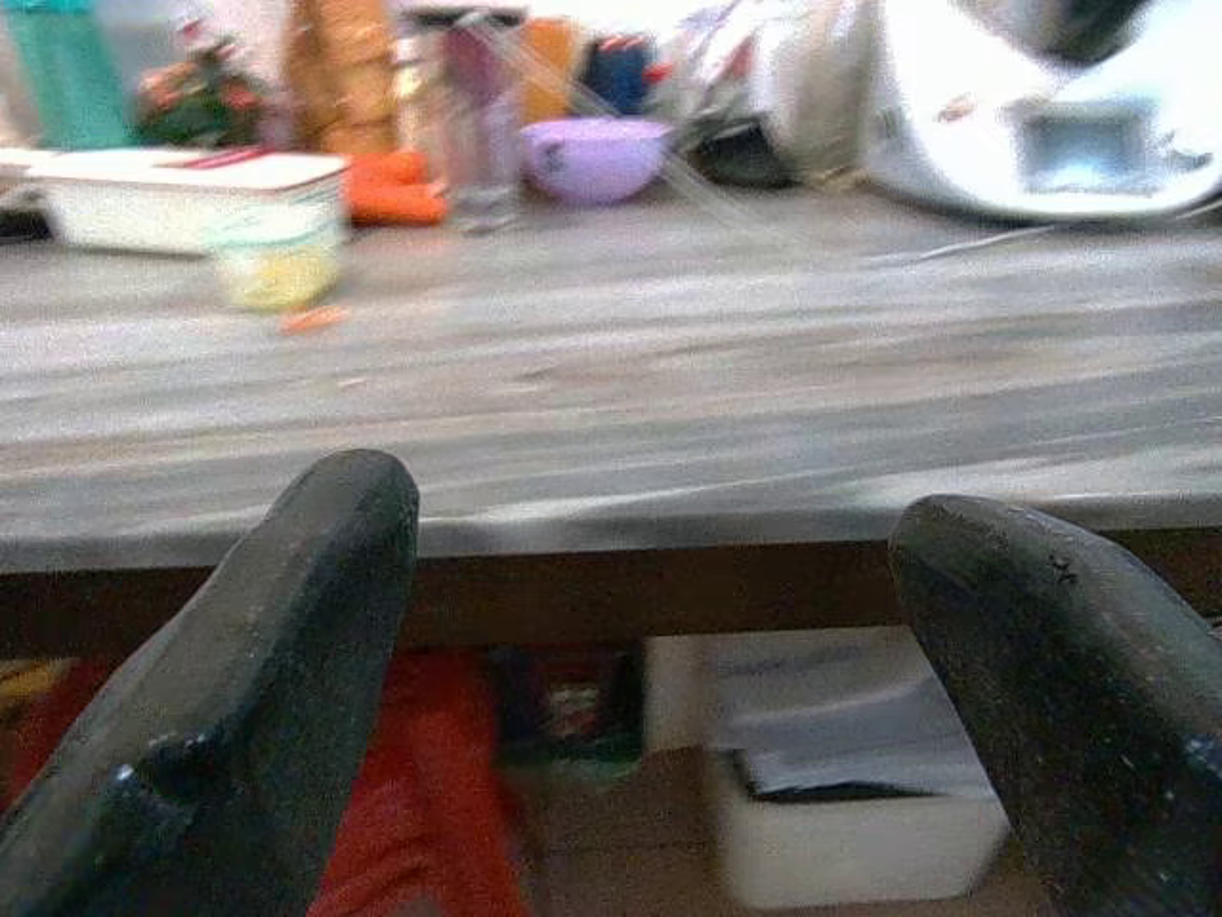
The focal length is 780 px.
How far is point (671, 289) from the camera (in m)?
0.486
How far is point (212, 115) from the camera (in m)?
0.698
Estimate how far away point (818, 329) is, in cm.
42.0
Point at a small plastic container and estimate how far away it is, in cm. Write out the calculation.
Position in the image: (273, 253)
Endpoints: (215, 261), (339, 254)
Size in the image = √((339 − 215)² + (261 − 254)²) = 124 px
True size ≈ 7.5 cm
Depth = focal length × true size / size in the image = 780 × 7.5 / 124 = 47.2 cm
